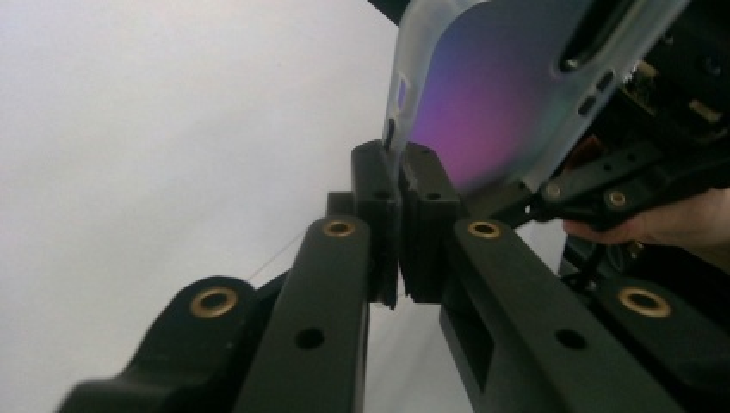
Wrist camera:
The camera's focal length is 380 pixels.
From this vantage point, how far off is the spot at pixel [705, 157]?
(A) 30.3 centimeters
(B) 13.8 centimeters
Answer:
(B) 13.8 centimeters
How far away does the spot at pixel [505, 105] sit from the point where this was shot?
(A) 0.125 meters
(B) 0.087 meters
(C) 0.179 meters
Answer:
(A) 0.125 meters
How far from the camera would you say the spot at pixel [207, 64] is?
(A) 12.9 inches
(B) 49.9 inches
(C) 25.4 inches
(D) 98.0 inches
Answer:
(A) 12.9 inches
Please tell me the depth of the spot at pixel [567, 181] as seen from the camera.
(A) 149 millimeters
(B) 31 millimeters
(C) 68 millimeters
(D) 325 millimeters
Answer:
(A) 149 millimeters
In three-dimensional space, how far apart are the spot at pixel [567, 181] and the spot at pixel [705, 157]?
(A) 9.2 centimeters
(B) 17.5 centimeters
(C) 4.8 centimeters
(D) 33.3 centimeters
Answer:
(C) 4.8 centimeters
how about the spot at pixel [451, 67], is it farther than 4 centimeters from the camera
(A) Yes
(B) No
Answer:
(A) Yes
